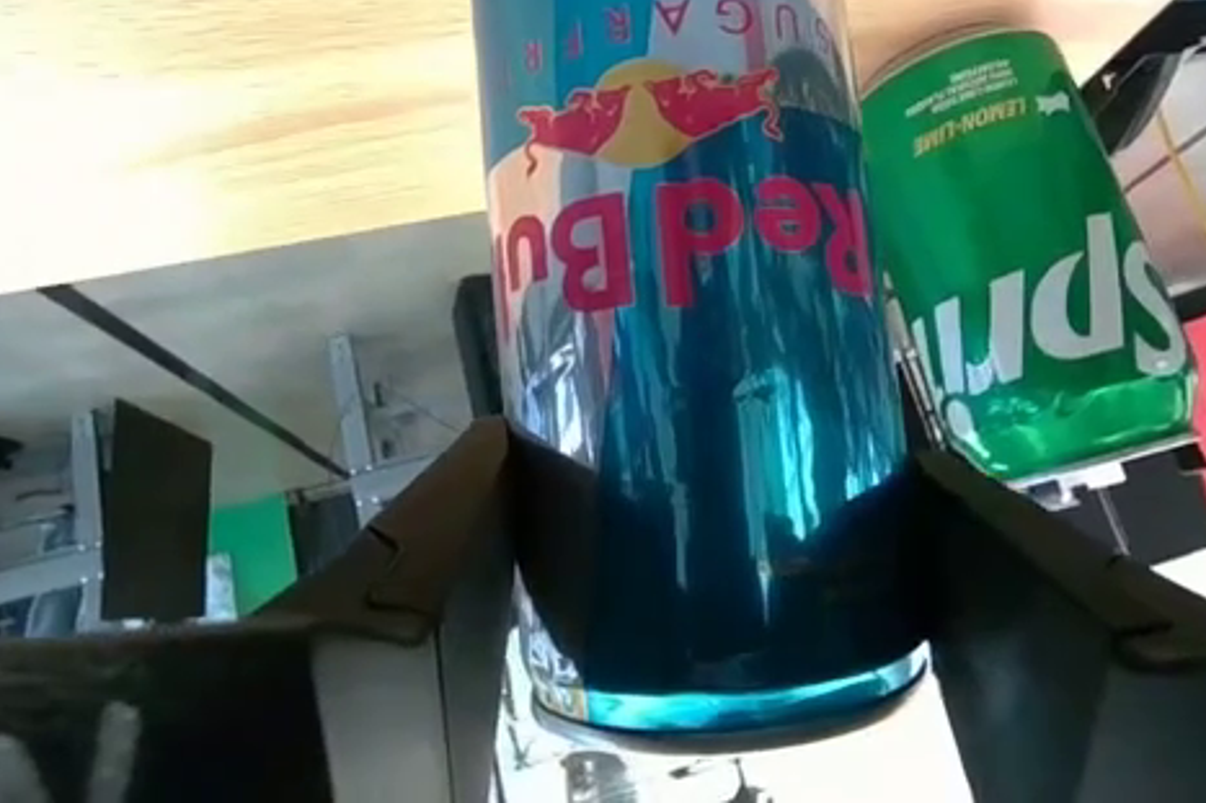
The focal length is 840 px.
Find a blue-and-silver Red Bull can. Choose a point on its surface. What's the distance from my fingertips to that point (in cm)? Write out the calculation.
Where the fingertips would meet: pixel (730, 486), depth ~ 10.9 cm
Blue-and-silver Red Bull can: pixel (695, 355), depth ~ 9.0 cm
Forward = object depth - fingertip depth = 9.0 - 10.9 = -1.9 cm
Right of the fingertips ~ -0.6 cm
Down from the fingertips ~ -1.7 cm
Straight-line distance = sqrt(forward**2 + right**2 + down**2) = sqrt((-1.9)**2 + (-0.6)**2 + (-1.7)**2) = 2.6 cm
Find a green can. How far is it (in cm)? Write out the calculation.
Position in the image: (1011, 249)
Opposite edges: (945, 42), (1088, 462)
Size in the image = sqrt((1088 - 945)**2 + (462 - 42)**2) = 444 px
Actual size ~ 11.5 cm
Distance from the camera = focal length * actual size / size in the image = 840 * 11.5 / 444 = 21.8 cm
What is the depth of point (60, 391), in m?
2.60
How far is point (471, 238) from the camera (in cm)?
236.1
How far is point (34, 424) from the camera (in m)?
2.80
